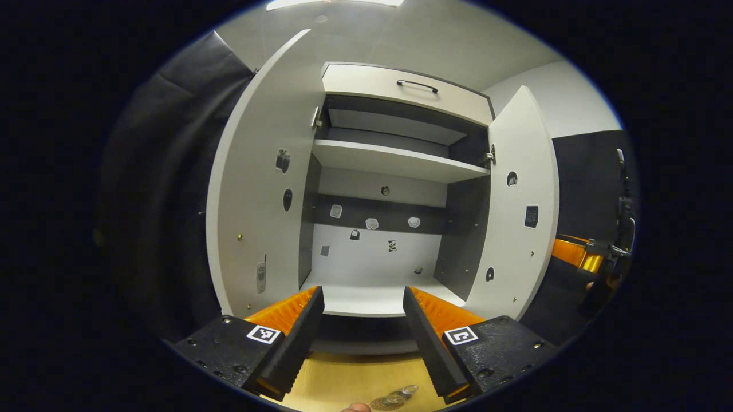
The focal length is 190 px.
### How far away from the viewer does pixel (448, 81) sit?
It's about 37.4 cm away.

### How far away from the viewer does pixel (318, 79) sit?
It's about 27.8 cm away.

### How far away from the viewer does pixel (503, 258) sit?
It's about 31.2 cm away.

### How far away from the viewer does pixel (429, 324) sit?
It's about 8.0 cm away.

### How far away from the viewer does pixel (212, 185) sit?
It's about 11.5 cm away.

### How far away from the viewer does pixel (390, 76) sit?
It's about 36.2 cm away.

